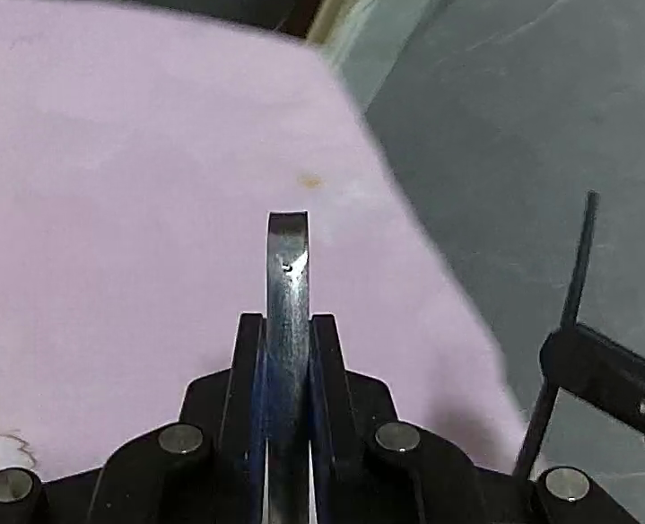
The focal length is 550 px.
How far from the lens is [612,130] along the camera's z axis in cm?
59.3

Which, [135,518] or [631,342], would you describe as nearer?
[135,518]

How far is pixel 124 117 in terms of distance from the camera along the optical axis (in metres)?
0.28

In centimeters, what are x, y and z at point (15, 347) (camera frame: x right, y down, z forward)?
(-11.6, 3.6, 18.6)

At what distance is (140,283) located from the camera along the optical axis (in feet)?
0.75

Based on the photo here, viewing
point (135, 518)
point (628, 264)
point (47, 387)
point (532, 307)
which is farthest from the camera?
point (532, 307)

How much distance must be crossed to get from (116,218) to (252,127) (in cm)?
11.2

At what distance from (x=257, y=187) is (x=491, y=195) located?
1.819ft

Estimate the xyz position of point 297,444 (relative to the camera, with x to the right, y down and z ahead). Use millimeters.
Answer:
(-4, 35, 103)

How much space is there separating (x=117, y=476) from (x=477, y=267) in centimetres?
78.1

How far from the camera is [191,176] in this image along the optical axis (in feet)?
0.91

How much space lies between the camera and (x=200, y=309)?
0.23m

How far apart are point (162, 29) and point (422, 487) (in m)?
0.34

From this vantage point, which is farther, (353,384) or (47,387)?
(47,387)

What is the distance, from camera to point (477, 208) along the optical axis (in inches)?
31.36

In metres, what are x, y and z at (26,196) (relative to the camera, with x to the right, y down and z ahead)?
(-0.133, -0.027, 0.223)

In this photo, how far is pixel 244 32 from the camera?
36.9 centimetres

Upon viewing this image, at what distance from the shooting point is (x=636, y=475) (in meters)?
0.59

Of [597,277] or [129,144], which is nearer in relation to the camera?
[129,144]

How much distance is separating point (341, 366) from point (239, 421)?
25mm

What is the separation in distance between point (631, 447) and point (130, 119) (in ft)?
2.21

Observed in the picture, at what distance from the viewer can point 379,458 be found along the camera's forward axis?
0.263 feet

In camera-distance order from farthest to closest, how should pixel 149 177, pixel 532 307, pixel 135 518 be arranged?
1. pixel 532 307
2. pixel 149 177
3. pixel 135 518
